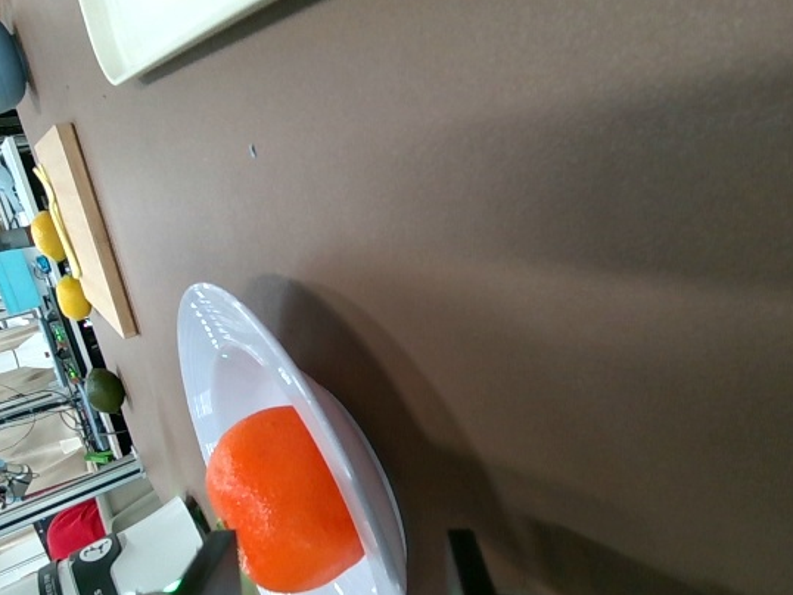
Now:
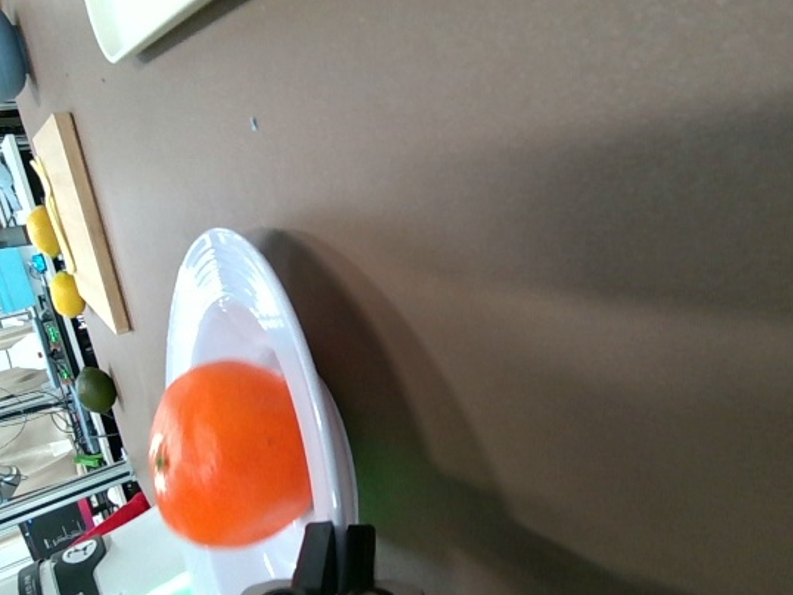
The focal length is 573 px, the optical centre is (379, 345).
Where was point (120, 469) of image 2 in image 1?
[130, 466]
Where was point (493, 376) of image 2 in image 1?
[479, 394]
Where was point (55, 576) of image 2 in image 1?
[73, 574]
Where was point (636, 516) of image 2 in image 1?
[608, 523]
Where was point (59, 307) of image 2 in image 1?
[66, 310]
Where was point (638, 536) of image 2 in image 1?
[611, 541]
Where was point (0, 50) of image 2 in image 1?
[0, 61]
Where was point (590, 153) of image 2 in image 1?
[556, 204]
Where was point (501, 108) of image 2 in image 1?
[478, 157]
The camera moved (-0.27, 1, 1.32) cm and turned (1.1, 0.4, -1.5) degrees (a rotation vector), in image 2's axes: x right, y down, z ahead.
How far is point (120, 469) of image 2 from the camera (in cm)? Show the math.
Match in image 1: (130, 466)
Lens distortion: small
Without the rotation = (130, 466) rotated by (-1.1, -0.4, 1.5) degrees = (121, 471)
Shift in y = 471 - 469 = 2 px, too small to triangulate
Depth ≈ 135.5 cm
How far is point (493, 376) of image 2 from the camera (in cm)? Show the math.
Match in image 1: (479, 394)
Lens distortion: small
Without the rotation = (479, 394) rotated by (-1.1, -0.4, 1.5) degrees = (474, 408)
Shift in y = 408 - 376 = 32 px
Pixels from centre = 408 - 345 = 63 px
Depth = (focal length · move down - pixels from centre · move ahead) / shift = (573 · 1 - 63 · 1.32) / 32 = (573 - 83.16) / 32 = 489.84 / 32 = 15.3 cm
